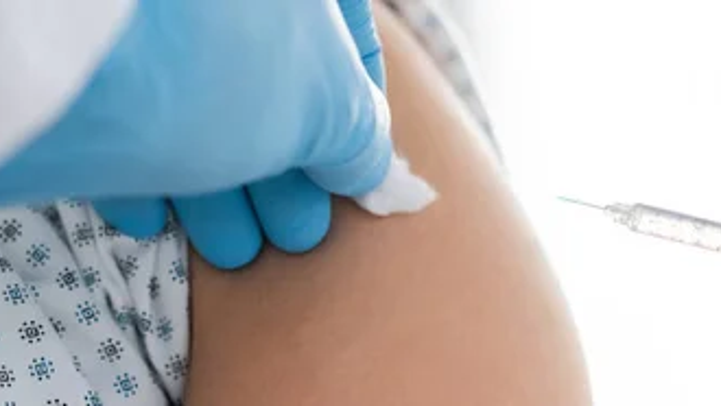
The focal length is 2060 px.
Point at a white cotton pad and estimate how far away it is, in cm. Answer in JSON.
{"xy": [398, 193], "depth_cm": 54.3}
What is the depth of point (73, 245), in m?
0.55
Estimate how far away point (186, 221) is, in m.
0.55
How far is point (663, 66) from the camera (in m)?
0.68
